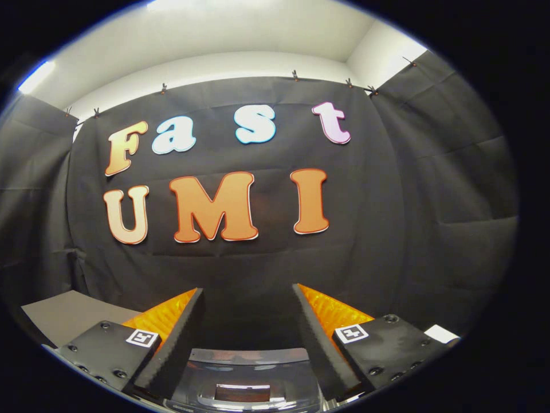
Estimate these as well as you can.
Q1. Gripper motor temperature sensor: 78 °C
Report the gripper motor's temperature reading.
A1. The gripper motor's temperature reading is 78 °C.

Q2. What's the distance from my viewpoint to the black cloth wall @ (391, 229) in centimeters? Format: JSON
A2. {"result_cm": 85}

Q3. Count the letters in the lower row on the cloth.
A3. Three letters.

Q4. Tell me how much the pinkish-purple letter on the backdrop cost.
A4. I can't tell its price from a photo.

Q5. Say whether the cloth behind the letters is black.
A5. Yes, it's black.

